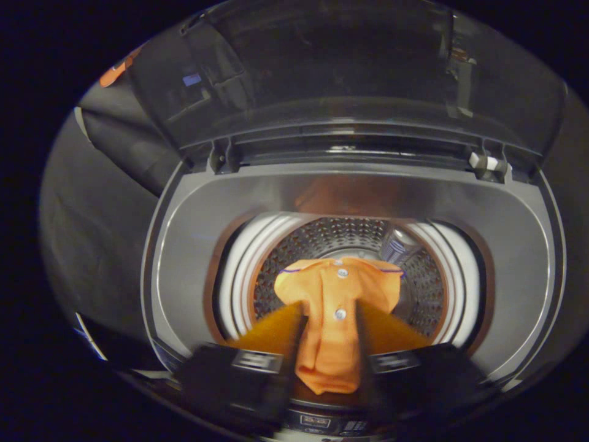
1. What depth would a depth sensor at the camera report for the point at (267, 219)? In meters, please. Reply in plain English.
Looks like 0.222 m.
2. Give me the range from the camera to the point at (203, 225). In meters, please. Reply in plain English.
The depth is 0.193 m.
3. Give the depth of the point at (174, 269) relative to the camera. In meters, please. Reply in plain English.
Around 0.163 m.
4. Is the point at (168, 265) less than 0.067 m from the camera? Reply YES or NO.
NO
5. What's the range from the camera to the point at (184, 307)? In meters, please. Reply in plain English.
Roughly 0.152 m from the viewpoint.
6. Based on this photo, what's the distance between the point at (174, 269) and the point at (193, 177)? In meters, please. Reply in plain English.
roughly 0.105 m
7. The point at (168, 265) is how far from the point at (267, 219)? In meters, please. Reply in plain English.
0.125 m or so.
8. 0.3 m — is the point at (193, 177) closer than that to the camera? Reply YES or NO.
YES
